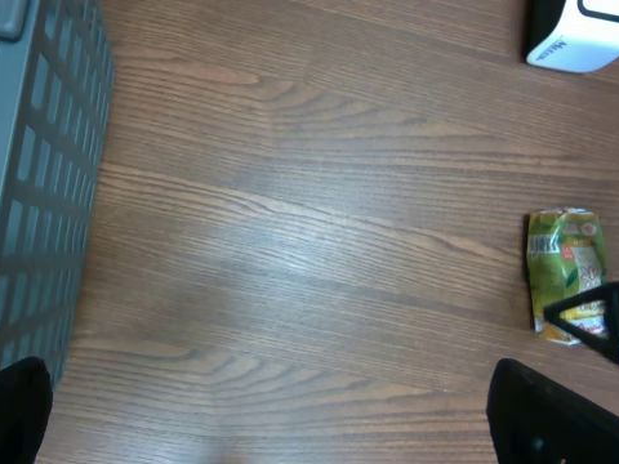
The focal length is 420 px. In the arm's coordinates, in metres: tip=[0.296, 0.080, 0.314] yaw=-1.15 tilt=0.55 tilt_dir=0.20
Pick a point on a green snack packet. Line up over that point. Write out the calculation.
Green snack packet: pixel (566, 245)
Where the gripper would land: (220, 292)
Gap right in the picture ≈ 0.346 m
Gap up in the picture ≈ 0.049 m
Picture right, in the arm's axes = (cos(yaw), sin(yaw)) = (cos(-1.15), sin(-1.15)) = (0.408, -0.913)
Picture up, in the arm's axes = (-sin(yaw), cos(yaw)) = (0.913, 0.408)
Move = gap right × picture right + gap up × picture up = 0.346 × (0.408, -0.913) + 0.049 × (0.913, 0.408) = (0.186, -0.296) m
New position = tip + move = (0.296, 0.080) + (0.186, -0.296) = (0.482, -0.216) m
Distance to move = √(0.186² + (-0.296)²) = 0.350 m
Already lined up (within 0.02 m)? 0.350 ≥ 0.02, so no
